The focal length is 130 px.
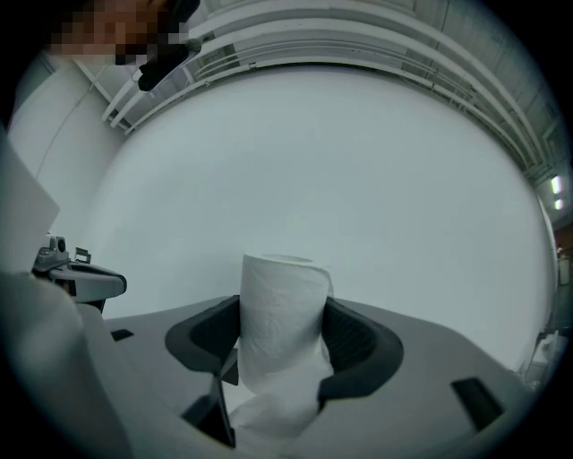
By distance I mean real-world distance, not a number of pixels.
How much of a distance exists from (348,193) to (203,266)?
0.326m

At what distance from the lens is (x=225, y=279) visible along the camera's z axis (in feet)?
0.749

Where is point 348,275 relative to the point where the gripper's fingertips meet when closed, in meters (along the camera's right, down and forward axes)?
(0.109, 0.023, 0.099)

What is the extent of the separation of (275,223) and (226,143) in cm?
32.5

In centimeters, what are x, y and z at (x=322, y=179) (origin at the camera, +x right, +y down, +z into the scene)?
(7.6, -10.6, 27.0)

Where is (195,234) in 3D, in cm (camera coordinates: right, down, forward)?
(-20.2, 1.0, 26.7)

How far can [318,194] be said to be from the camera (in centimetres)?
26.0

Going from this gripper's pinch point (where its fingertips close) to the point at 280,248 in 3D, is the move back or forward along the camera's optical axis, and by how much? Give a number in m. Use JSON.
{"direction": "forward", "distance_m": 0.128}

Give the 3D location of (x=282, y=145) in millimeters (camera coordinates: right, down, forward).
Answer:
(-11, -221, 321)

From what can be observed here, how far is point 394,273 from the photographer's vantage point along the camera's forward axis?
194 mm

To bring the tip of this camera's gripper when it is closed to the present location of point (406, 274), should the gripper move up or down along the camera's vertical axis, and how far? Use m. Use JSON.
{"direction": "down", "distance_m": 0.028}

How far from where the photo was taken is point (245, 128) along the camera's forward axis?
0.375 meters

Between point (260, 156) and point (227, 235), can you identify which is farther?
point (260, 156)

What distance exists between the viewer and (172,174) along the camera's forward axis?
360 mm

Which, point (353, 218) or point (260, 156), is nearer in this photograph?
point (353, 218)

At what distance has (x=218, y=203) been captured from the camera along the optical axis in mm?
285

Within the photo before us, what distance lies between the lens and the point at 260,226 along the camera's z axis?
253 millimetres

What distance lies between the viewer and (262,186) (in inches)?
11.12

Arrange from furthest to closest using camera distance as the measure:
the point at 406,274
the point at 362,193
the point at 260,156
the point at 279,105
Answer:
1. the point at 279,105
2. the point at 260,156
3. the point at 362,193
4. the point at 406,274

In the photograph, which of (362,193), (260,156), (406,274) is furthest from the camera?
(260,156)

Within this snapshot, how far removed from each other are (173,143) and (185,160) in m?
0.245

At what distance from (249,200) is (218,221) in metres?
0.079

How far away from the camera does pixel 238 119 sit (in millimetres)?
409

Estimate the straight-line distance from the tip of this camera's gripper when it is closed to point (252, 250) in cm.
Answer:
14.4

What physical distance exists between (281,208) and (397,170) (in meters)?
0.295

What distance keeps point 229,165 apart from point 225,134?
0.571ft
